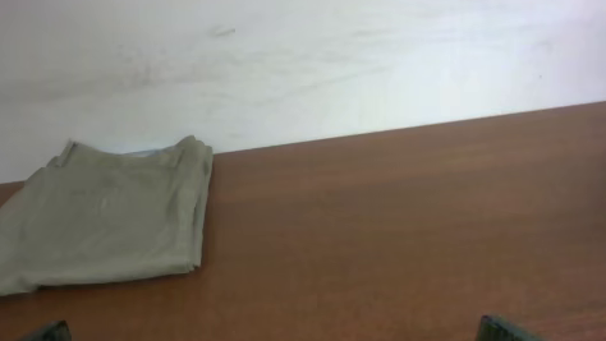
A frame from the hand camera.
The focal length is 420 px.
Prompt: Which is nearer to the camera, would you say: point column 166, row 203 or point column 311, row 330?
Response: Point column 311, row 330.

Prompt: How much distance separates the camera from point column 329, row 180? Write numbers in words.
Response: Fifty-two centimetres.

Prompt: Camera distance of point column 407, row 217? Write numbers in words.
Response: Forty-three centimetres.

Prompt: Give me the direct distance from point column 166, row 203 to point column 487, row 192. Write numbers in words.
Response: Thirty-five centimetres.

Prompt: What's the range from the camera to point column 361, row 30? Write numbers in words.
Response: Fifty-seven centimetres.

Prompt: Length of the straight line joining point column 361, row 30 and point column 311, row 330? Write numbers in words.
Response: Forty-one centimetres.

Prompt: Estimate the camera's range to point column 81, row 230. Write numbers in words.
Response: Forty-two centimetres.

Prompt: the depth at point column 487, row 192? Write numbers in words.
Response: Forty-six centimetres.

